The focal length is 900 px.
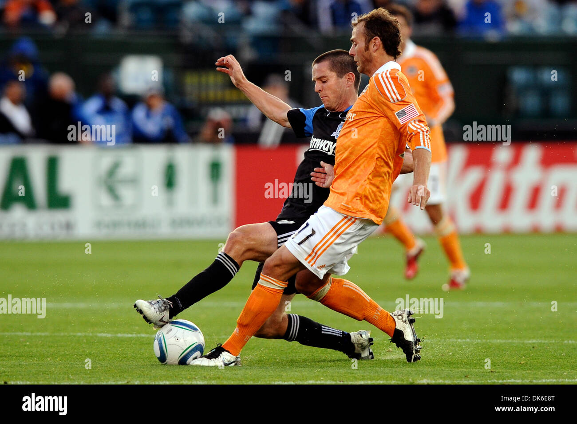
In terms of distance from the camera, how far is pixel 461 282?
9.86 metres

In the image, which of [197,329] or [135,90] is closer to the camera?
[197,329]

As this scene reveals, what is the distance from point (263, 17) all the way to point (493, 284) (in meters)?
10.9

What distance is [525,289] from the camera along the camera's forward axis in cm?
1000

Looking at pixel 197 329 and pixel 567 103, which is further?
pixel 567 103

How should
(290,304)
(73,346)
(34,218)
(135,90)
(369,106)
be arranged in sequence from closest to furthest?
(369,106)
(73,346)
(290,304)
(34,218)
(135,90)

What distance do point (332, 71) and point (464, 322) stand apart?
3014 mm

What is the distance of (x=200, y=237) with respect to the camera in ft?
49.2

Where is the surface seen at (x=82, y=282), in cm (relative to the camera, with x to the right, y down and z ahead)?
(-239, 82, 1041)

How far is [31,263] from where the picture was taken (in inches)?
468

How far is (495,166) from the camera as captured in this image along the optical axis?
615 inches

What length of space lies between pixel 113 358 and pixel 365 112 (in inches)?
92.5

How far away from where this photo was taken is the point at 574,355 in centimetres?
625

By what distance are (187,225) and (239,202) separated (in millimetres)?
952

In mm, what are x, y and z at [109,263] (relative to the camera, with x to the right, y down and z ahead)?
(-2395, 686, 11969)

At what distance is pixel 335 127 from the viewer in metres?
5.98

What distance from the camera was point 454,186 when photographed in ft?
51.0

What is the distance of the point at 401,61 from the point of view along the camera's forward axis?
1027 centimetres

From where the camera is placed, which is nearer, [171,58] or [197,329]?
[197,329]

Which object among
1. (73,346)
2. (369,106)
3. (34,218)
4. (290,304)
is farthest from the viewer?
(34,218)

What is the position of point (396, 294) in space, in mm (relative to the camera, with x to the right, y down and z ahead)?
(1124, 860, 9344)

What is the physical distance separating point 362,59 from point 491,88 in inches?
510

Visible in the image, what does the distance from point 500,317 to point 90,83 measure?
11009 mm
